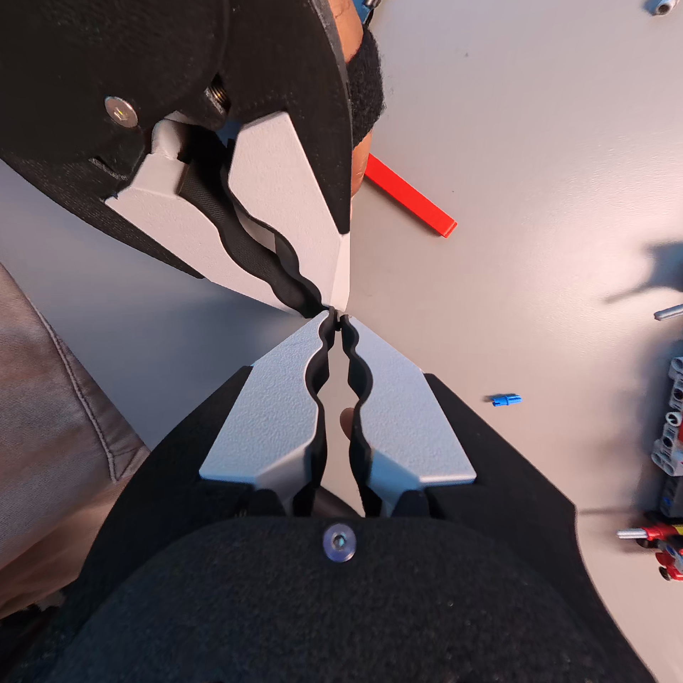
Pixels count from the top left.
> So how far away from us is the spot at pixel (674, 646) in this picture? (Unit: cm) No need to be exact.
24 centimeters
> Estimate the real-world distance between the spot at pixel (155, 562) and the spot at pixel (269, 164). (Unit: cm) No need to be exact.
9 centimeters
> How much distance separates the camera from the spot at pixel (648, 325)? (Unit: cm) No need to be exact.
15 centimeters
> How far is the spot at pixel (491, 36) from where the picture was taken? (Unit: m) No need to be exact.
0.12 meters
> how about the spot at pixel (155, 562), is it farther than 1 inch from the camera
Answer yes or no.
yes
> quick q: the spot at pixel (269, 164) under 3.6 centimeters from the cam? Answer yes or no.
no
